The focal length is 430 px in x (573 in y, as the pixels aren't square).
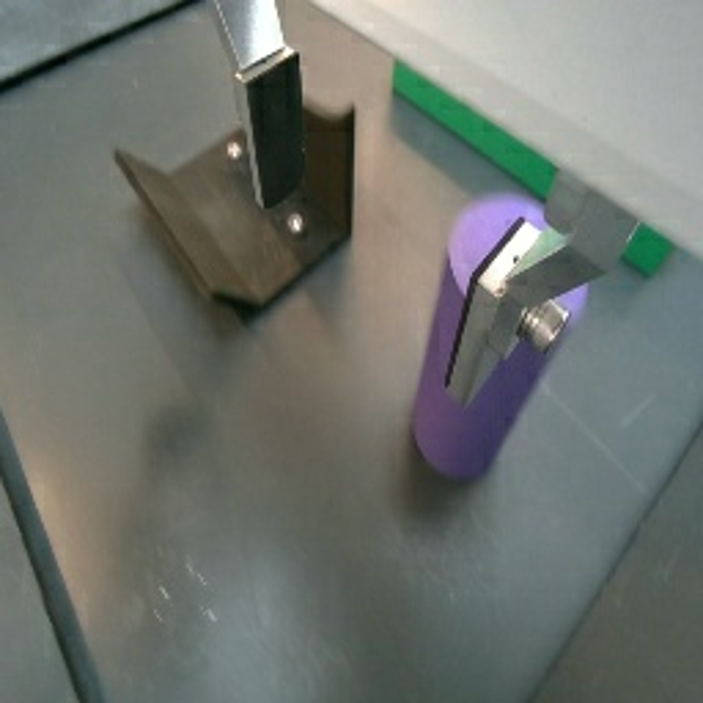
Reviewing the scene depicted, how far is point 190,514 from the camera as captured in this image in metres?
0.22

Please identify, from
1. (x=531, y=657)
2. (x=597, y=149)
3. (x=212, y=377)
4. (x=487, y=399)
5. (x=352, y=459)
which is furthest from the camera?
(x=212, y=377)

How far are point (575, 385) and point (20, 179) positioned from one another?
0.40 metres

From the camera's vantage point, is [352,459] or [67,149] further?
[67,149]

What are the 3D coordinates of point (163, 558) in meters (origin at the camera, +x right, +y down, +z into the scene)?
(-0.088, 0.076, 0.208)

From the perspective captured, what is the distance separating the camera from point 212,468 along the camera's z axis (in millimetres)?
227

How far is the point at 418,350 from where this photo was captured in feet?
0.85

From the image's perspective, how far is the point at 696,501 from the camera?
0.659 feet

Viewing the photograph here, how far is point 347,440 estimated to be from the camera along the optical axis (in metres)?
0.23

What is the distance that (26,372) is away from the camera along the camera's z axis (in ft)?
0.82

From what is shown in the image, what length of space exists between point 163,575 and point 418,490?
0.13m

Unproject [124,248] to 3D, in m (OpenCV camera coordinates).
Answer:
(-0.150, -0.053, 0.291)

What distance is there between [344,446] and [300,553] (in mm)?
48

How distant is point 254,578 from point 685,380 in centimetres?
25.8

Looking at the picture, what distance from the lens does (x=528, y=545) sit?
0.21 m

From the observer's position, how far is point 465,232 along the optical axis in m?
0.16

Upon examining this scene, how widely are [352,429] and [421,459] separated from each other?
0.04 metres

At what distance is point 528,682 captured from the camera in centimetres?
18.7

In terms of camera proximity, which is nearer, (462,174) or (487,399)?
(487,399)

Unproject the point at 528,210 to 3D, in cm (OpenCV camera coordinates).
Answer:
(7.2, -4.1, 16.5)

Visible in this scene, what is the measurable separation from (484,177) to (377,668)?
0.854 feet

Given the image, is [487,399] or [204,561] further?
[204,561]

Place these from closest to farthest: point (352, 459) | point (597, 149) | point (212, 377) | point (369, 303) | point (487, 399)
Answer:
point (597, 149)
point (487, 399)
point (352, 459)
point (212, 377)
point (369, 303)
